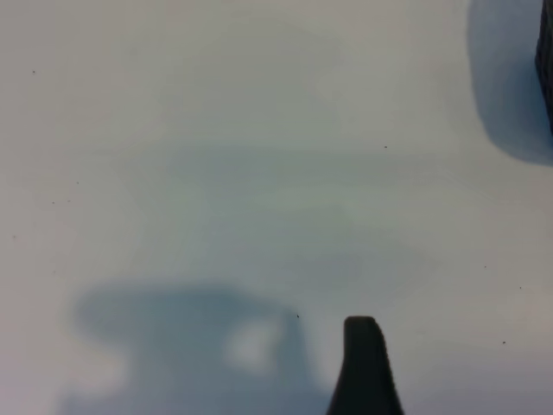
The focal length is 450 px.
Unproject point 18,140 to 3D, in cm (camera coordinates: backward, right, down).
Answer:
(-36.6, -21.4, -4.5)

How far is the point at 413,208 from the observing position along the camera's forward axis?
13.13 inches

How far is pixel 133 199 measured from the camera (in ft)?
1.124

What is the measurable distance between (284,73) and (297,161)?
9.0 centimetres

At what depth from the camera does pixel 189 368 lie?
0.984ft

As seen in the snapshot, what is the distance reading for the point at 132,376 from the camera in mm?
301

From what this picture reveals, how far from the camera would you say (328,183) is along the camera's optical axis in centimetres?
34.4

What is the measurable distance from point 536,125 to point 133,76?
34.1cm

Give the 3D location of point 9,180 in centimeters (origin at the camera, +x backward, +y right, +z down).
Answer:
(-35.1, -21.3, -1.2)

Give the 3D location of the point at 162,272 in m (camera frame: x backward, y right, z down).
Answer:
(-0.319, -0.085, 0.055)

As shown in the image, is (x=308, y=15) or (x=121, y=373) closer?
(x=121, y=373)

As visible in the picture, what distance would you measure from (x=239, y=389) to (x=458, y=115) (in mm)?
271

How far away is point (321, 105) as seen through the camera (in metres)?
0.377

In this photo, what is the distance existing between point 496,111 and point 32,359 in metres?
0.398

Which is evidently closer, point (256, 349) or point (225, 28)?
point (256, 349)

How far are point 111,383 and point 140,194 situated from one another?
134 mm

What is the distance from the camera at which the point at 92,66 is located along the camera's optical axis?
1.304 feet

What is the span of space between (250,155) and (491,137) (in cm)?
19.5

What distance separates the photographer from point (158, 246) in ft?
1.073

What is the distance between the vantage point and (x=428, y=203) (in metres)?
0.335
